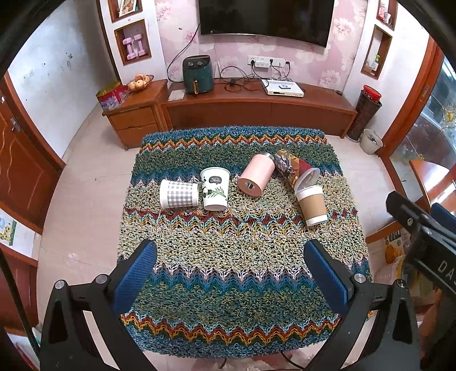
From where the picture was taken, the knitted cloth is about 34 cm away.
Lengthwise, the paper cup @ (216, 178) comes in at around 10 cm.
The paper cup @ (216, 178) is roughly 6 cm across.
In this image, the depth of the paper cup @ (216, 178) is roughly 39 cm.
